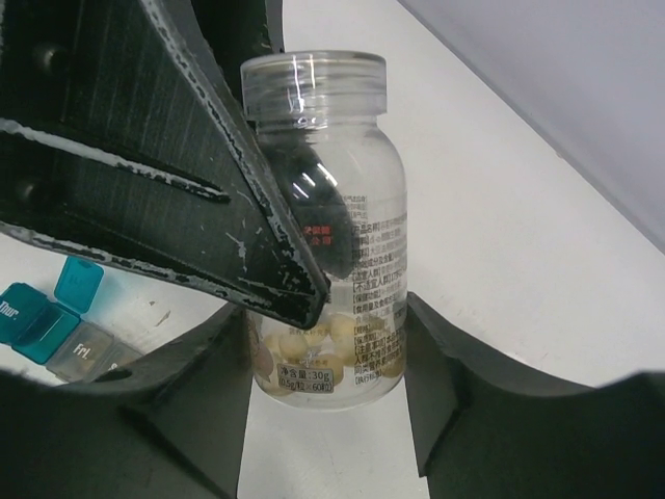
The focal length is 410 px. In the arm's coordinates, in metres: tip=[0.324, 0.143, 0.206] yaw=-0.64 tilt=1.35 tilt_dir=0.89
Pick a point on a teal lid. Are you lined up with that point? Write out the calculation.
Teal lid: pixel (81, 276)
Going straight down, the gripper lands at: (330, 300)
Error right in the image ≈ -0.150 m
Error up in the image ≈ 0.059 m
Image right, in the arm's axes = (cos(yaw), sin(yaw)) = (cos(-0.64), sin(-0.64)) = (0.802, -0.597)
Image up, in the arm's axes = (-sin(yaw), cos(yaw)) = (0.597, 0.802)
Move = error right · image right + error up · image up = -0.150 · (0.802, -0.597) + 0.059 · (0.597, 0.802) = (-0.085, 0.137) m
Target = tip + move = (0.324, 0.143) + (-0.085, 0.137) = (0.239, 0.280) m
Length of the move = √((-0.085)² + 0.137²) = 0.161 m
Lined up (within 0.02 m)? 0.161 ≥ 0.02, so no
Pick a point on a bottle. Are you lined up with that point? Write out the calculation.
Bottle: pixel (315, 104)
Going straight down, the gripper lands at: (330, 300)
Error right in the image ≈ -0.016 m
Error up in the image ≈ 0.026 m
Image right, in the arm's axes = (cos(yaw), sin(yaw)) = (cos(-0.64), sin(-0.64)) = (0.802, -0.597)
Image up, in the arm's axes = (-sin(yaw), cos(yaw)) = (0.597, 0.802)
Move = error right · image right + error up · image up = -0.016 · (0.802, -0.597) + 0.026 · (0.597, 0.802) = (0.003, 0.030) m
Target = tip + move = (0.324, 0.143) + (0.003, 0.030) = (0.327, 0.173) m
Length of the move = √(0.003² + 0.030²) = 0.030 m
Lined up (within 0.02 m)? 0.030 ≥ 0.02, so no
